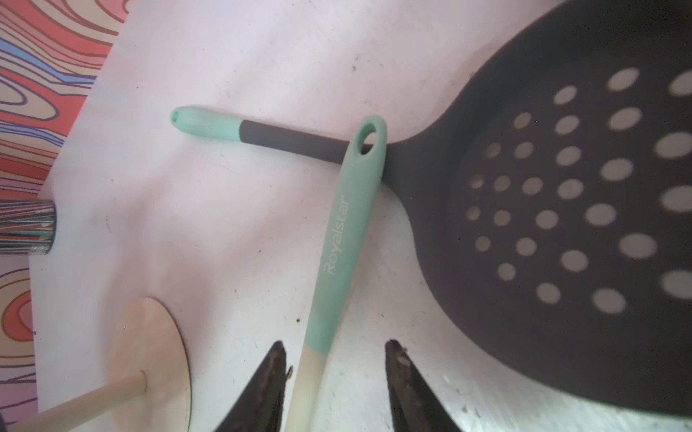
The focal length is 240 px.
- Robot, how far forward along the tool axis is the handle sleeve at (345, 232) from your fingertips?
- Estimated 1.5 in.
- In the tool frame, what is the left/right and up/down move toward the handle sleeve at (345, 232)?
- You'd move 0.2 in to the right and 1.1 in up.
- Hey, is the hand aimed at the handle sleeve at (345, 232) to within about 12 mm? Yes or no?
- No.
